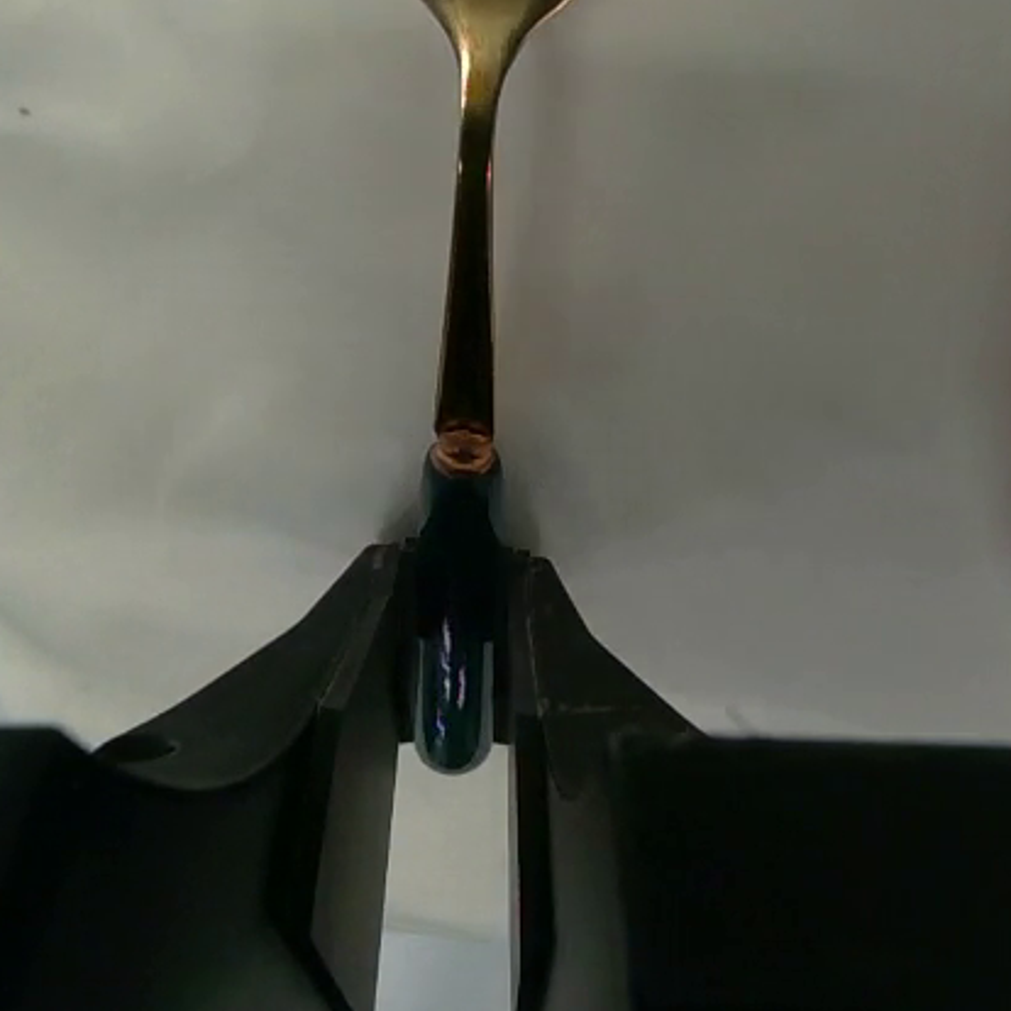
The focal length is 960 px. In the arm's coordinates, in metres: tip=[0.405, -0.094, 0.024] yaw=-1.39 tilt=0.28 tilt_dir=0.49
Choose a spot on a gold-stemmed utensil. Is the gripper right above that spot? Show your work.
Gold-stemmed utensil: at (472, 240)
Where the gripper would land: (451, 575)
Offset right in the image ≈ 0.004 m
Offset up in the image ≈ 0.057 m
Image right, in the arm's axes = (cos(yaw), sin(yaw)) = (cos(-1.39), sin(-1.39)) = (0.180, -0.984)
Image up, in the arm's axes = (-sin(yaw), cos(yaw)) = (0.984, 0.180)
Move = offset right · image right + offset up · image up = 0.004 · (0.180, -0.984) + 0.057 · (0.984, 0.180) = (0.057, 0.006) m
New position = tip + move = (0.405, -0.094) + (0.057, 0.006) = (0.462, -0.088) m
Distance to move = √(0.057² + 0.006²) = 0.057 m
Lined up (within 0.02 m)? 0.057 ≥ 0.02, so no
